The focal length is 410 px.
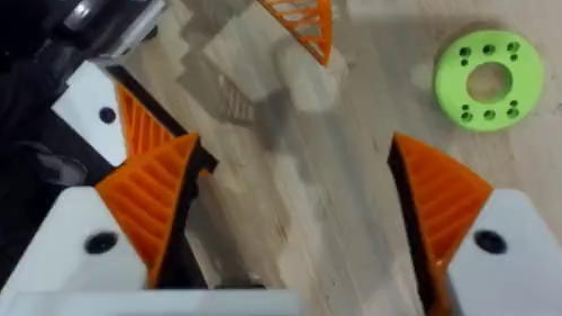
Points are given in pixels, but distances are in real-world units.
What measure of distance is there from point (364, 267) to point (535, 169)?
19.7 cm

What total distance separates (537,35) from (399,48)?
0.118 meters

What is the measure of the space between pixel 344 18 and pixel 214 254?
299 mm

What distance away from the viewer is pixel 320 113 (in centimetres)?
40.9

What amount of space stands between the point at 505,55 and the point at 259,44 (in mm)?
221

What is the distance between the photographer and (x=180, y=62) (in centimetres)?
41.9

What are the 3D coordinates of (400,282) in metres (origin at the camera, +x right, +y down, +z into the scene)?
(0.130, 0.135, 0.453)

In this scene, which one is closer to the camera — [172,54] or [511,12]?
[511,12]

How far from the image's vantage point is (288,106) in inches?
16.27

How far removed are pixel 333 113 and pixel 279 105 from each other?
5.5 centimetres

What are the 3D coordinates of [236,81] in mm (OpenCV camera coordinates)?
(-45, -78, 415)

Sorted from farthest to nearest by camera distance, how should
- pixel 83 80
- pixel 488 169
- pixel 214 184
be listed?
pixel 214 184 > pixel 488 169 > pixel 83 80

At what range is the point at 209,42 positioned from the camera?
1.333 feet

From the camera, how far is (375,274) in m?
0.456

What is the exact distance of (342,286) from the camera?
1.535 ft

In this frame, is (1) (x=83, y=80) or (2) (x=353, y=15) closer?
(1) (x=83, y=80)

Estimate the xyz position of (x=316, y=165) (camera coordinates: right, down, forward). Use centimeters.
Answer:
(3.7, 0.8, 42.8)

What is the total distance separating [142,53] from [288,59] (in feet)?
0.505

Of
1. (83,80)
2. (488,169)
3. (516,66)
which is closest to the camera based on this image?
(83,80)

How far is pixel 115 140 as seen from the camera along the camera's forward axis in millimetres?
240

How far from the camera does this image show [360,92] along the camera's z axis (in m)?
0.396

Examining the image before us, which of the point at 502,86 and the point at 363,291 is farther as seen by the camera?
the point at 363,291

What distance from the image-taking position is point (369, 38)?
37.9 cm
